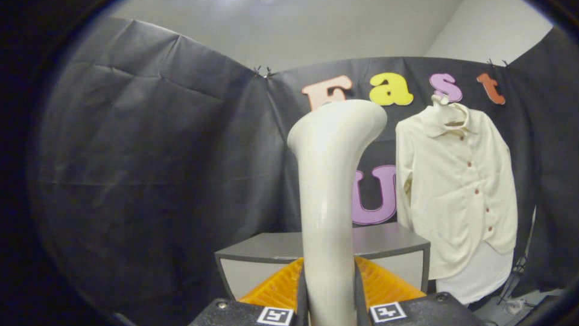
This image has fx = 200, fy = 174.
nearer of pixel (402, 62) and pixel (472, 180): pixel (472, 180)
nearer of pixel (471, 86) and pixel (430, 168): pixel (430, 168)
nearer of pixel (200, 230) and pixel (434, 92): pixel (200, 230)
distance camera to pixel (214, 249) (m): 0.603
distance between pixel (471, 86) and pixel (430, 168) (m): 0.913
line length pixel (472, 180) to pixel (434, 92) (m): 0.694
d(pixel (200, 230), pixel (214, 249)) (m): 0.091
